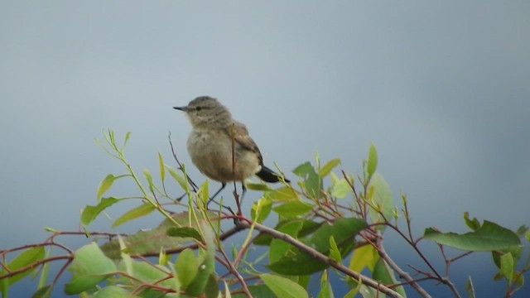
Of point [171, 242] and the bird located at [224, 146], which one is farther from the camera?
Answer: bird located at [224, 146]
How much farther from the camera is point [254, 156] than point [383, 196]? In centimetres, please. Leave out the unit.
Answer: 29.1
Guess how far point [339, 188] is from the lens. In centimetres, please. Leave out the unit.
Answer: 87.5
Estimate the real-world distance between point [254, 156] and the bird located at [224, 146]. In centimetres, please. Leave out the unit.
Answer: 3.4
How long would a straight line from point [339, 188] to point [383, 196] be? In centimetres, please. Leave out the unit.
Answer: 3.6
